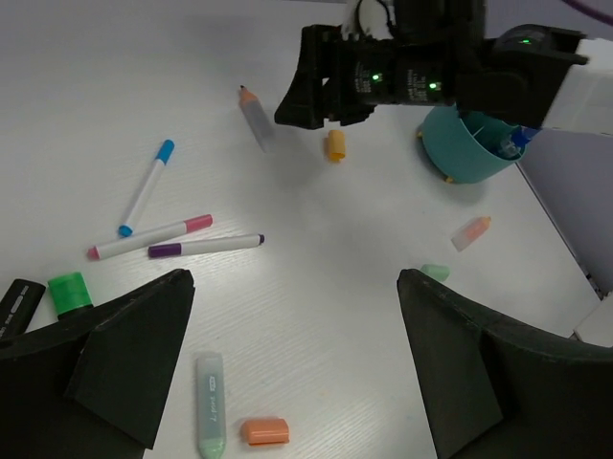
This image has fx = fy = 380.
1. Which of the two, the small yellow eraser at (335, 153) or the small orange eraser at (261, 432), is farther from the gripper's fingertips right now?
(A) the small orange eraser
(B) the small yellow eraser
(B)
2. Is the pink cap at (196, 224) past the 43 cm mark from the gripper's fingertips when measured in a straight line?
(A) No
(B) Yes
(A)
